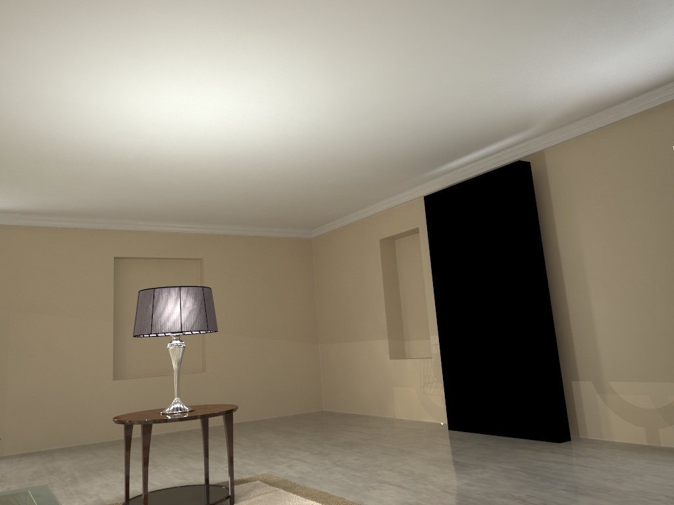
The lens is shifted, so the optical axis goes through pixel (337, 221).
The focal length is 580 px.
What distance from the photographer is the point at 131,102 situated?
3613mm

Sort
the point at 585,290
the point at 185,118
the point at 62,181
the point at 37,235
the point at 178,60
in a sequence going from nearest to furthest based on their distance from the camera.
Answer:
the point at 178,60, the point at 185,118, the point at 585,290, the point at 62,181, the point at 37,235

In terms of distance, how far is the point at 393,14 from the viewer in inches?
112

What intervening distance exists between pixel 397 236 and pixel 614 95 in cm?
295

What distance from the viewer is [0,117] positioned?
3.70m

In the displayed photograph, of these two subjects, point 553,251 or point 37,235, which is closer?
point 553,251

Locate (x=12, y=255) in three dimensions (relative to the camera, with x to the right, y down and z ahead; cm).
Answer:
(-332, 35, 596)

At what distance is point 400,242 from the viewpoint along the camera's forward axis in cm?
667

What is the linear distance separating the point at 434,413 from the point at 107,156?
12.5 feet

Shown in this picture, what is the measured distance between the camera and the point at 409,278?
6497mm

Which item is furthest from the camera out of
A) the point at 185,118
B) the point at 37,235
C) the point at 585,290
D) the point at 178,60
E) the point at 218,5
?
the point at 37,235

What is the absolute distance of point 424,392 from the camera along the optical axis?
5856 millimetres

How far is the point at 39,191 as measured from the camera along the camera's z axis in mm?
5308

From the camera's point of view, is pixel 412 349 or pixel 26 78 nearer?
pixel 26 78

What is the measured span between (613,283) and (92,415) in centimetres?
512

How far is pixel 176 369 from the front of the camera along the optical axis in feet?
10.8

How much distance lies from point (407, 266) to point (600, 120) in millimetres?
2819

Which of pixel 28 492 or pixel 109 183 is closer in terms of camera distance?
pixel 28 492

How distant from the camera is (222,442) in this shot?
542cm

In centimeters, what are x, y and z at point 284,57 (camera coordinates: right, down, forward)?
(-29, -90, 319)

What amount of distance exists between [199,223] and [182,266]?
551 mm

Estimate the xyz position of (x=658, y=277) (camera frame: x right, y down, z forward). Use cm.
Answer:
(217, 38, 393)

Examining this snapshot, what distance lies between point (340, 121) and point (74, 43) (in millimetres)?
1839
